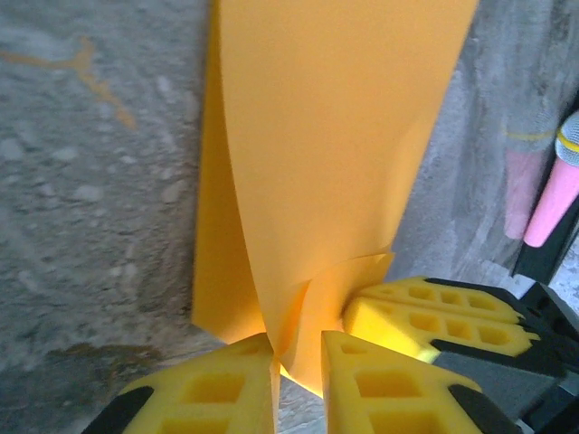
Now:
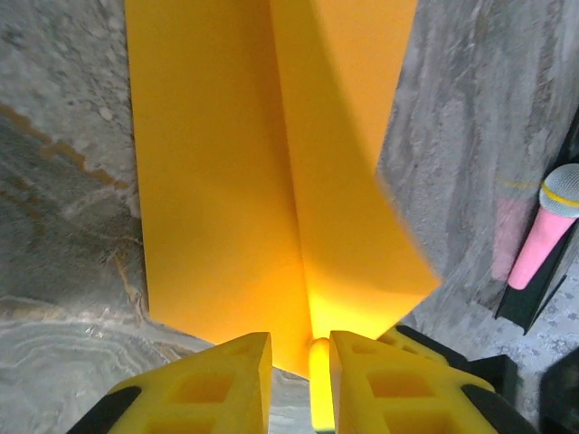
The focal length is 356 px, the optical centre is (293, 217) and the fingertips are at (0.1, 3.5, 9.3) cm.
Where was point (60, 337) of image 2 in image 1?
out of view
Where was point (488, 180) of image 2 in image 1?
[498, 149]
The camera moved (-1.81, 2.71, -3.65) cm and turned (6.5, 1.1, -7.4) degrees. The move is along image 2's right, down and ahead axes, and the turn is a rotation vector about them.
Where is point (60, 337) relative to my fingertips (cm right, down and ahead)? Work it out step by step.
In image 1: out of view, so can't triangulate
Depth by eye ~ 9.0 cm
Right of the camera = (x - centre x) * depth / focal length = (60 - 293) * 9.0 / 356 = -5.9 cm
Down from the camera = (y - centre y) * depth / focal length = (337 - 217) * 9.0 / 356 = 3.0 cm
From the fingertips = (right, down, depth) - fingertips = (-5.9, 3.0, 9.0) - (0.1, 3.5, 9.3) = (-6.0, -0.5, -0.3) cm
Between the fingers? no
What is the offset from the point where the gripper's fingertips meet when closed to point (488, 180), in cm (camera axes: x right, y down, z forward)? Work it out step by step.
In image 1: (498, 149)
Lens distortion: small
Without the rotation = (498, 149) rotated by (-6.5, -1.1, 7.4) degrees = (491, 216)
Parallax in y = 216 - 180 = 36 px
Pixels from centre = 216 - 217 = -1 px
Depth = (focal length * move down - pixels from centre * move ahead) / parallax = (356 * 2.71 - (-1) * (-3.65)) / 36 = (964.76 - 3.65) / 36 = 961.11 / 36 = 26.7 cm
Right of the camera ~ 14.8 cm
Down from the camera ~ -2.8 cm
From the fingertips = (right, down, depth) - fingertips = (14.8, -2.8, 26.7) - (0.1, 3.5, 9.3) = (14.7, -6.3, 17.4) cm
Between the fingers? no
